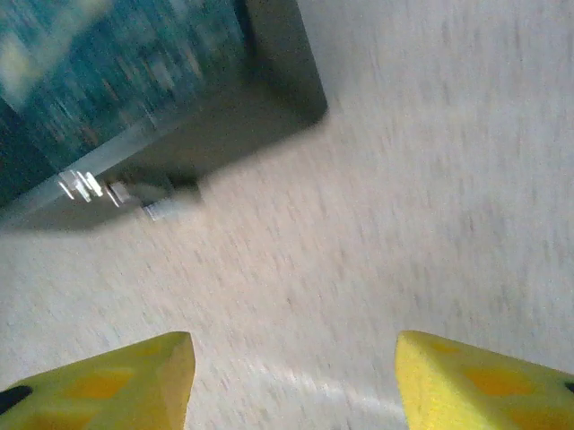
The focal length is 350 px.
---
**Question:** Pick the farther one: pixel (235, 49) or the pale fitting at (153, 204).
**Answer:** pale fitting at (153, 204)

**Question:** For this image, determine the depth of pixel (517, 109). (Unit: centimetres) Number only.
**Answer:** 16.0

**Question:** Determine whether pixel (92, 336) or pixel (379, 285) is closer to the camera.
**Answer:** pixel (379, 285)

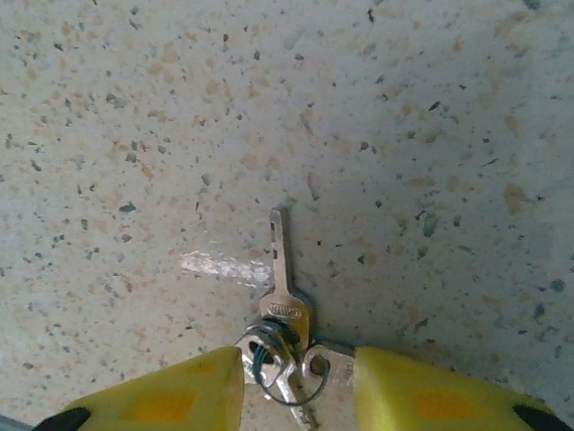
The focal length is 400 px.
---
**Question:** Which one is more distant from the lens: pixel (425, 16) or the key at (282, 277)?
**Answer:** key at (282, 277)

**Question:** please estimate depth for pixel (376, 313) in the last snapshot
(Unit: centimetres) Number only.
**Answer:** 9.2

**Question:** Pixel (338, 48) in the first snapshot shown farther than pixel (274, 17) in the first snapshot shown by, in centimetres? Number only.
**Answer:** 4.4

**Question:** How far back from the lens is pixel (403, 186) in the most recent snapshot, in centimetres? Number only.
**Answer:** 8.3

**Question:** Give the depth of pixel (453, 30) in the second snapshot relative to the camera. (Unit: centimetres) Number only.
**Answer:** 7.2

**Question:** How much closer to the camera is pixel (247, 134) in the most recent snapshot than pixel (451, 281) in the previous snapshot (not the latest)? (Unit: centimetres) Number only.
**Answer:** 7.9

